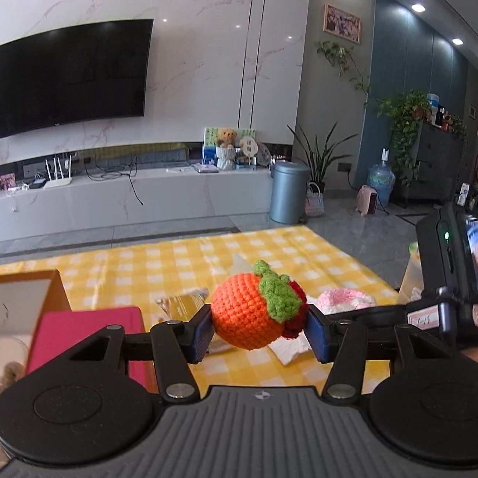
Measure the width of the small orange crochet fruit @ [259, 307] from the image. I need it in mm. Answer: Around 43 mm.
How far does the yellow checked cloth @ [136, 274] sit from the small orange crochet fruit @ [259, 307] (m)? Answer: Around 0.419 m.
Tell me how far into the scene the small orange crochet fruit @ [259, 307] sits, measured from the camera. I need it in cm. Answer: Around 11.2 cm.
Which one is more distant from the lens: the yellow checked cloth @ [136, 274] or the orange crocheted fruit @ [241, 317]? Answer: The yellow checked cloth.
